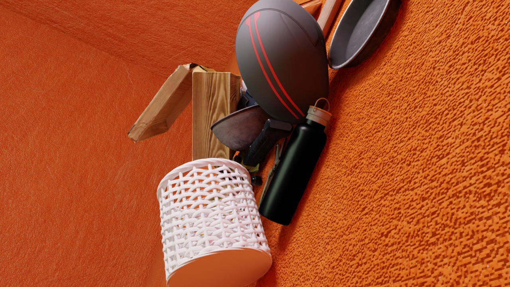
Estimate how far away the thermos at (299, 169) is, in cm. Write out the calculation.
Opposite edges: (327, 99), (271, 221)
True size across the view ≈ 23.8 cm
Size in the image = √((327 - 271)² + (221 - 99)²) = 134 px
Focal length ≈ 370 px
Distance from the camera = focal length · true size / size in the image = 370 · 23.8 / 134 = 65.7 cm
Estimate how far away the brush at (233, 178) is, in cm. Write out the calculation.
Opposite edges: (210, 200), (250, 184)
True size across the view ≈ 12.1 cm
Size in the image = √((250 - 210)² + (200 - 184)²) = 43 px
Distance from the camera = focal length · true size / size in the image = 370 · 12.1 / 43 = 104.1 cm
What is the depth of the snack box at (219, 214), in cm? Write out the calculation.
Opposite edges: (201, 209), (245, 209)
True size across the view ≈ 12.6 cm
Size in the image = 245 - 201 = 44 px
Distance from the camera = focal length · true size / size in the image = 370 · 12.6 / 44 = 106.0 cm
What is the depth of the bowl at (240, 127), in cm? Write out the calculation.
Opposite edges: (259, 105), (222, 143)
True size across the view ≈ 11.4 cm
Size in the image = √((259 - 222)² + (143 - 105)²) = 53 px
Distance from the camera = focal length · true size / size in the image = 370 · 11.4 / 53 = 79.6 cm
